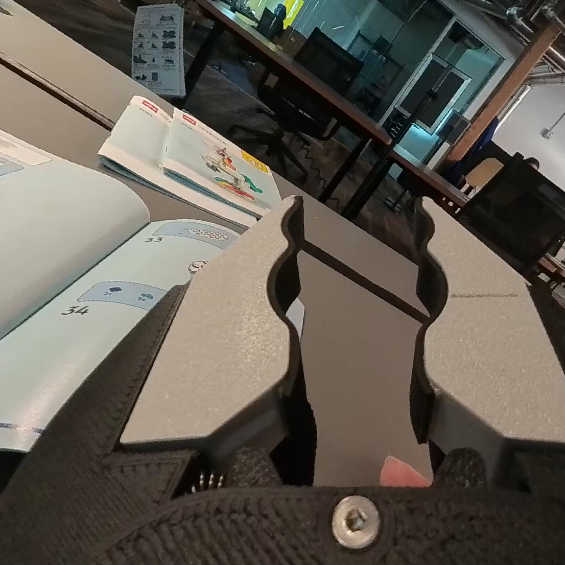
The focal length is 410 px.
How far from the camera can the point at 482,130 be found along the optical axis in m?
4.395

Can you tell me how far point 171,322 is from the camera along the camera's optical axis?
9.2cm

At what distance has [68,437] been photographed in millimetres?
74

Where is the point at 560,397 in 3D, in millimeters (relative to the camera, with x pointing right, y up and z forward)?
(47, -19, 64)

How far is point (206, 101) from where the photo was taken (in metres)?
3.475

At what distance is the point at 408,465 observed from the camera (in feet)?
0.738

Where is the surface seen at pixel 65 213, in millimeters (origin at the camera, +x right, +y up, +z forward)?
(-106, 37, 231)

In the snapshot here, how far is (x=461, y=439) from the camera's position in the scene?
6.8 centimetres

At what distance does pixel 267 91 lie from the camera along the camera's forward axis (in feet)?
8.611

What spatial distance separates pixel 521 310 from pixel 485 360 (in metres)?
0.017

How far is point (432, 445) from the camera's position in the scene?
0.243m

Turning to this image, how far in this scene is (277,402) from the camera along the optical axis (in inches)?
2.91

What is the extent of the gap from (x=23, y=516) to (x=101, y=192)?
22.2 cm

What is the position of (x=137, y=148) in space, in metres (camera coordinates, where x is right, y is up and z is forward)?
(-0.110, 0.109, 0.345)
